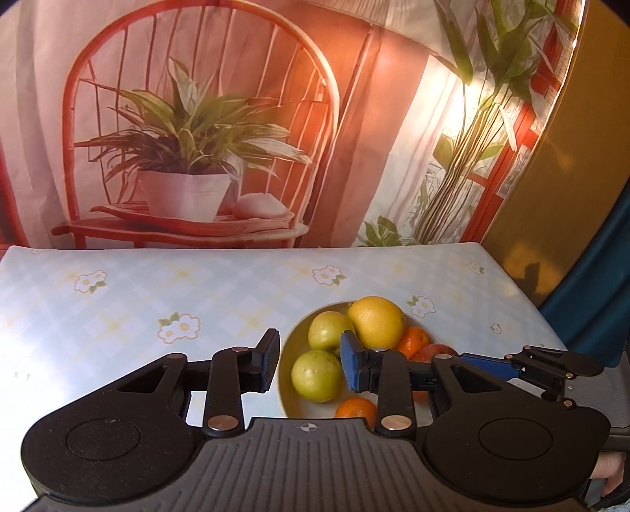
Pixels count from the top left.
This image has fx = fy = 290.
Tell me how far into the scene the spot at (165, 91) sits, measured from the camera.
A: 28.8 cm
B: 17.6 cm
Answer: A
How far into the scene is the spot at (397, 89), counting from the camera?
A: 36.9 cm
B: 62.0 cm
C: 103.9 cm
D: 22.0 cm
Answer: A
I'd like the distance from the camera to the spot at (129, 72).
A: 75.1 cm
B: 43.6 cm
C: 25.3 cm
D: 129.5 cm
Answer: C
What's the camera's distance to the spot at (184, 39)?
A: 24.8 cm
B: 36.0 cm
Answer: A
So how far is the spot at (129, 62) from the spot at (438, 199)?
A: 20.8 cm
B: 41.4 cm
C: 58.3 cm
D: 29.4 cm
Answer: C
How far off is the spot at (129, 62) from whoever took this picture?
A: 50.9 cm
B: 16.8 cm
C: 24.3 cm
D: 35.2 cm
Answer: C
